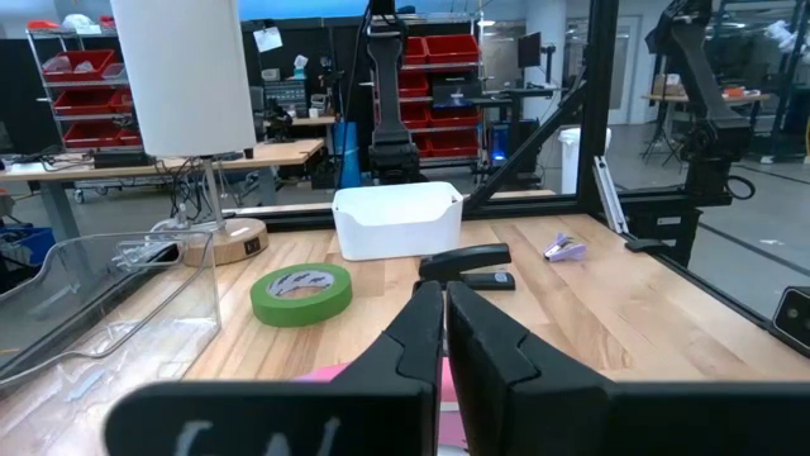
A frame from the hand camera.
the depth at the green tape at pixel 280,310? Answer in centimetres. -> 45.0 cm
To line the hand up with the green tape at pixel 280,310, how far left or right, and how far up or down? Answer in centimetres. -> Left 15.2 cm; down 18.0 cm
